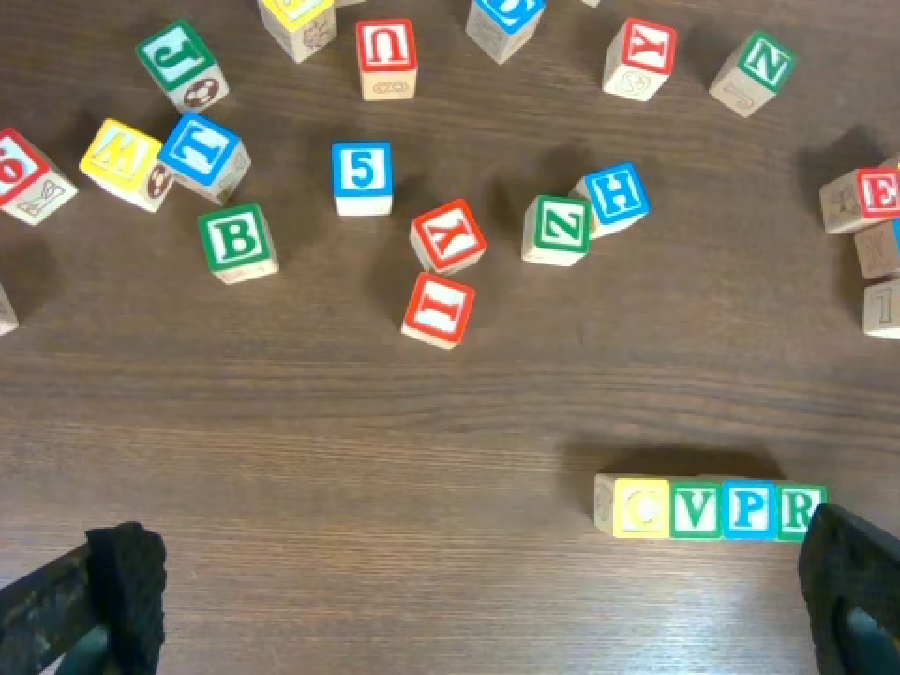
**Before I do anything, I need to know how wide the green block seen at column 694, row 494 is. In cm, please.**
The green block seen at column 694, row 494 measures 2.6 cm across.

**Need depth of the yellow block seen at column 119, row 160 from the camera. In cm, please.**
The distance between the lens and the yellow block seen at column 119, row 160 is 29.9 cm.

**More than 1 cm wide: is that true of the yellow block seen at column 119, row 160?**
yes

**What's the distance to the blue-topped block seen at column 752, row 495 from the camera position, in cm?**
The distance from the camera to the blue-topped block seen at column 752, row 495 is 32.3 cm.

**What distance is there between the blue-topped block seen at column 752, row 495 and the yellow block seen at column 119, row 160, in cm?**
As the crow flies, the blue-topped block seen at column 752, row 495 to the yellow block seen at column 119, row 160 is 36.8 cm.

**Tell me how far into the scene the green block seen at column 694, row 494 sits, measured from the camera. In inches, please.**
Along the camera's viewing axis, the green block seen at column 694, row 494 is 12.5 in out.

